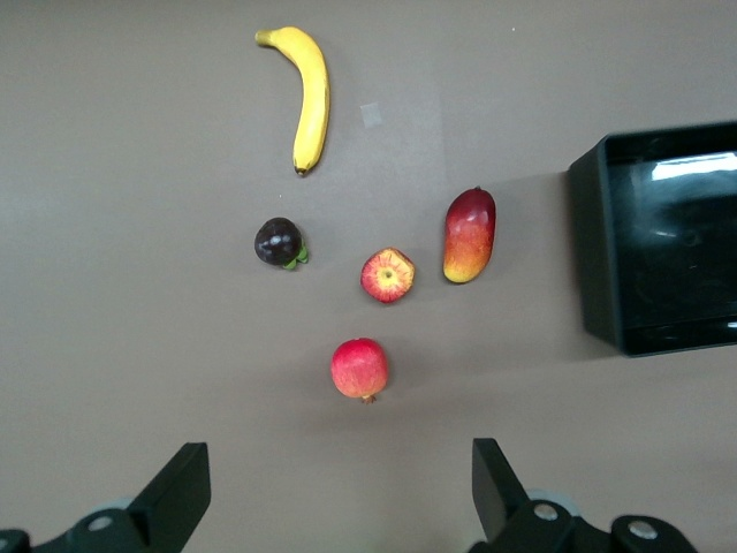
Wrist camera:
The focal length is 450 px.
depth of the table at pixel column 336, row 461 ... 65 cm.
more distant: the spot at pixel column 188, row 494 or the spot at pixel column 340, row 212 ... The spot at pixel column 340, row 212.
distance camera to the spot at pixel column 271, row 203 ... 61 cm.
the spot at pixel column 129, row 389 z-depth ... 64 cm.
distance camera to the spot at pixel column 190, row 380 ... 64 cm.
